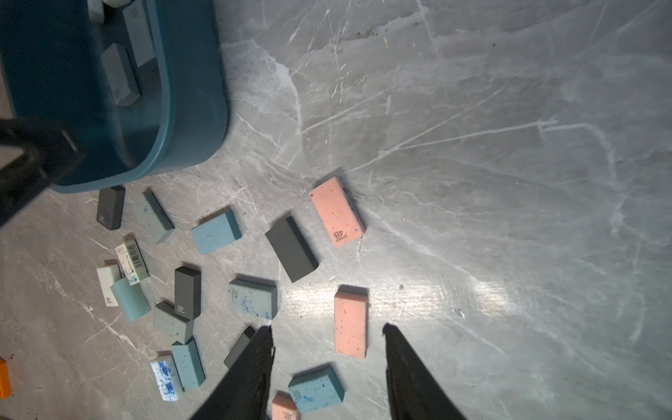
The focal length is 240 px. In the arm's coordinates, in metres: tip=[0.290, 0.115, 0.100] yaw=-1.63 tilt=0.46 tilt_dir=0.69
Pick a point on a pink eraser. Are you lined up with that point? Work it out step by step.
Pink eraser: at (350, 320)
Spot straight below the gripper: (367, 260)
Offset right in the image ≈ -0.010 m
Offset up in the image ≈ -0.043 m
Image right, in the arm's axes = (cos(yaw), sin(yaw)) = (cos(-1.63), sin(-1.63)) = (-0.059, -0.998)
Image up, in the arm's axes = (-sin(yaw), cos(yaw)) = (0.998, -0.059)
Move = offset right × image right + offset up × image up = -0.010 × (-0.059, -0.998) + (-0.043) × (0.998, -0.059) = (-0.042, 0.013) m
Target = tip + move = (0.290, 0.115) + (-0.042, 0.013) = (0.248, 0.128) m
Distance to move = √((-0.042)² + 0.013²) = 0.044 m
Lined up (within 0.02 m)? 0.044 ≥ 0.02, so no
